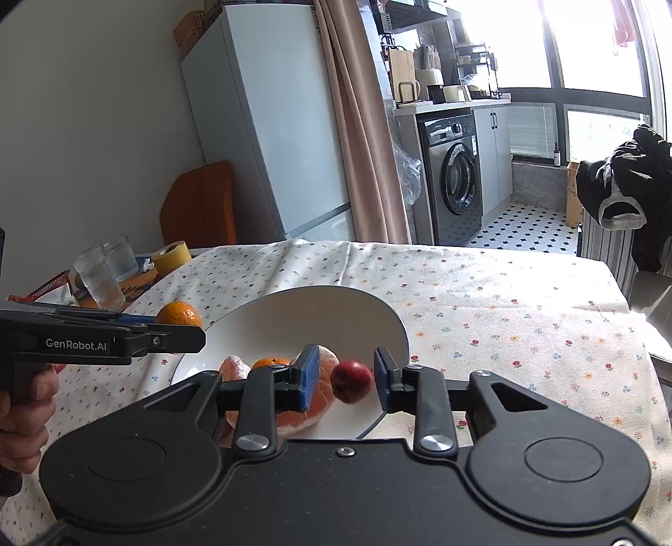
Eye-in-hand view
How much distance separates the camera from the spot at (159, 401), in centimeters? About 7.0 cm.
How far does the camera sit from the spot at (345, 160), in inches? About 45.7 in.
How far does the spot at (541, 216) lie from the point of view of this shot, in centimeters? About 204.8 cm.
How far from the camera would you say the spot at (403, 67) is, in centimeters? About 135.2 cm.
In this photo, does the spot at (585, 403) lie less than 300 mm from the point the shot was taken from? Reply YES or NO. YES.
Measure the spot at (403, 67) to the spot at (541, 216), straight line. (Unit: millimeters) About 1535 mm.
